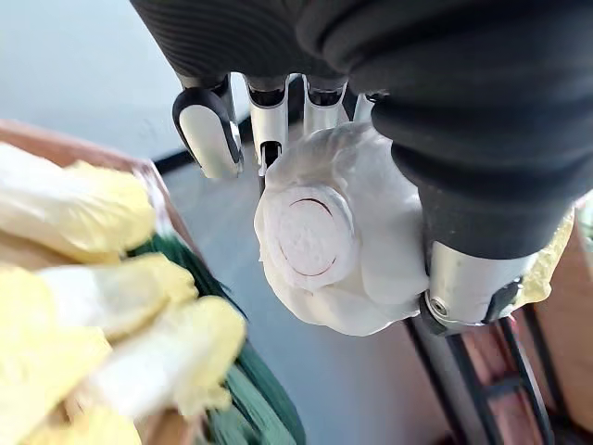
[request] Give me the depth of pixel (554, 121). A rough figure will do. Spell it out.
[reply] forty-five millimetres
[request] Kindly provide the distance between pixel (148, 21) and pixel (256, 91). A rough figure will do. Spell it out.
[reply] seventy-three millimetres
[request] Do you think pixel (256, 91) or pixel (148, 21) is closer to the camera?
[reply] pixel (148, 21)
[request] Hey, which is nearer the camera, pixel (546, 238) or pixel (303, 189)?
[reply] pixel (546, 238)
